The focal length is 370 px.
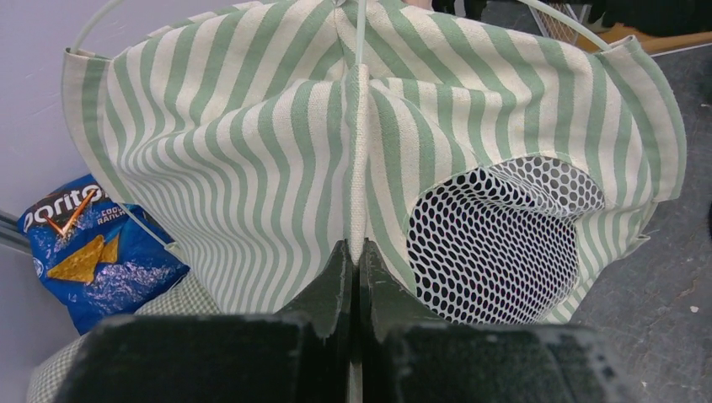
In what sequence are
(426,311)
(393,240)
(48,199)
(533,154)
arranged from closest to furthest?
(426,311), (393,240), (533,154), (48,199)

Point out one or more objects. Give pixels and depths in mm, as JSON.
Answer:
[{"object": "pet tent", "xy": [252, 151], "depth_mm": 188}]

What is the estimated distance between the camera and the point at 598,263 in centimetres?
26.5

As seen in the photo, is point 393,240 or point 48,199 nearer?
point 393,240

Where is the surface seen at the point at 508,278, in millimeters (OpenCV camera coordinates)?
(89, 45, 210)

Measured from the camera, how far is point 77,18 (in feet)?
1.363

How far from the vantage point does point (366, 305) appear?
0.086 meters

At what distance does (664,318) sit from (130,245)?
0.659 metres

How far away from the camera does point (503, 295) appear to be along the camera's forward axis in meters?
0.207

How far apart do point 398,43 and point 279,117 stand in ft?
0.252

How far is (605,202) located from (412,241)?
5.91 inches

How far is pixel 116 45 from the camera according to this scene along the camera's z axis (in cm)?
45.1

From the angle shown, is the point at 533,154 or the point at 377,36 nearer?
the point at 377,36

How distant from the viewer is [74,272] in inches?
19.39

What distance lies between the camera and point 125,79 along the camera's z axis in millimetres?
220

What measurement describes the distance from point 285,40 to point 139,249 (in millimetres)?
441

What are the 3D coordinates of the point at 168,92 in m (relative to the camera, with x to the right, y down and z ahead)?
(-0.111, -0.065, 0.216)

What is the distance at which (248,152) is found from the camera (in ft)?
0.618
